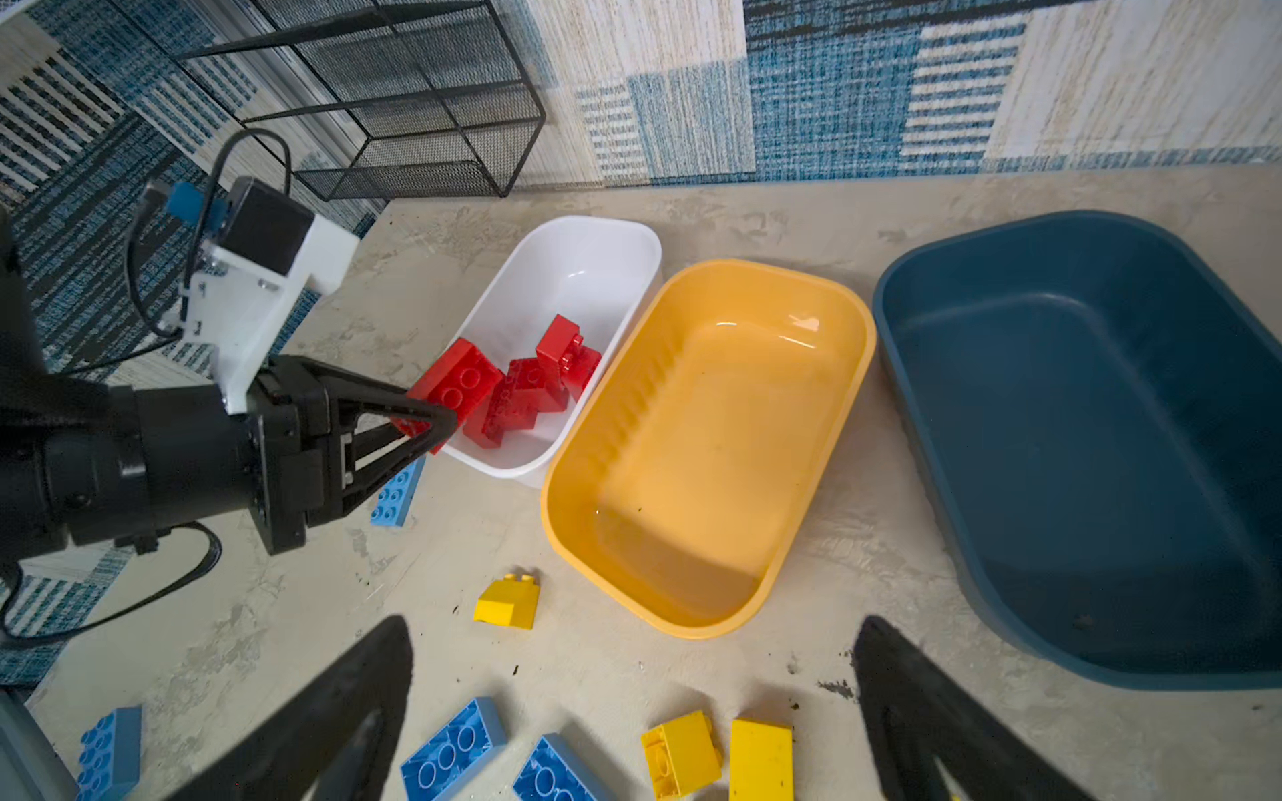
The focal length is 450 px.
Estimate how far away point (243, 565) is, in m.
0.46
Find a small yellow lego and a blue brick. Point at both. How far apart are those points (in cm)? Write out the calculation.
Small yellow lego: at (509, 602), depth ~ 31.9 cm
Blue brick: at (443, 765), depth ~ 29.0 cm
Gap across the image ~ 9.4 cm
Depth gap = 31.9 - 29.0 = 2.9 cm
Straight-line distance = sqrt(gap across the image**2 + depth gap**2) = sqrt(9.4**2 + 2.9**2) = 9.8 cm
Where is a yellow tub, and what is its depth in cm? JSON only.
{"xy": [688, 465], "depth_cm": 35.4}
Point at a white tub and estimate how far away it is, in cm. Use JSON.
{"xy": [581, 271], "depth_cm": 49.0}
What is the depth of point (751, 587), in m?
0.30
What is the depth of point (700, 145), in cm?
50.8
